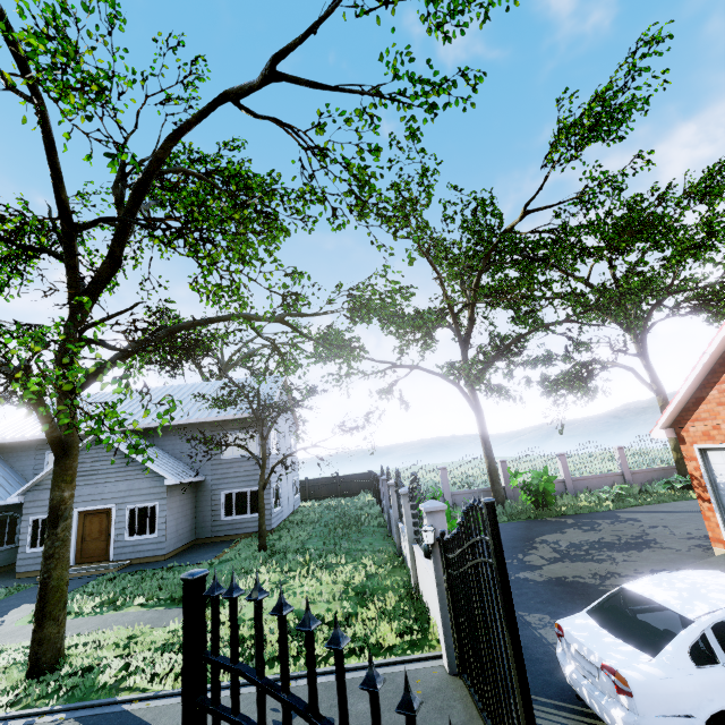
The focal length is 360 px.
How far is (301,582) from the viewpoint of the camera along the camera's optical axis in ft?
33.8

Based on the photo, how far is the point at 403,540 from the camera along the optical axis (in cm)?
1137

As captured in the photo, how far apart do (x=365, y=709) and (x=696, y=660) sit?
167 inches

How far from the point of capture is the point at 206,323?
31.3ft

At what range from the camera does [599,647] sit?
4.33 metres

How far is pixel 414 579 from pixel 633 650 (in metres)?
5.77

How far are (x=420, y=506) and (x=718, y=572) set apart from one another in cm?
429

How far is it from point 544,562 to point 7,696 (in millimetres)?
12426

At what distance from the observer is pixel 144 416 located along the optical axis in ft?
15.7

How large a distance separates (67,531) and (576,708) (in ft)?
32.4

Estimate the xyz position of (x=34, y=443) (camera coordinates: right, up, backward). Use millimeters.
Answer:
(-17260, -4263, -19078)

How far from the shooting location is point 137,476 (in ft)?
52.4

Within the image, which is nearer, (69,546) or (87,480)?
(69,546)

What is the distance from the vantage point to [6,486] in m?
17.3

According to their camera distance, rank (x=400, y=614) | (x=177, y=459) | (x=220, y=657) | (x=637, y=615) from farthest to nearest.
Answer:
(x=177, y=459) > (x=400, y=614) > (x=637, y=615) > (x=220, y=657)

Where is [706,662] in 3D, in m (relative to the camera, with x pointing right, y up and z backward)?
(3.71, -3.23, -3.91)

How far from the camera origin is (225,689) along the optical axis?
6.20m

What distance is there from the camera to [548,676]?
18.1 feet

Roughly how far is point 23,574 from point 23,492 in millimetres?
3292

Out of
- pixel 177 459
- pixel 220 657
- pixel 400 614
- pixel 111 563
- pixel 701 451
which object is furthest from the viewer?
pixel 177 459

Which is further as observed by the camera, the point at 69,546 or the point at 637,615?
the point at 69,546

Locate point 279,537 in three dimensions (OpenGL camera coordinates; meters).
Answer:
(-3.94, -8.28, -17.16)

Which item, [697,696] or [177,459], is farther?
[177,459]
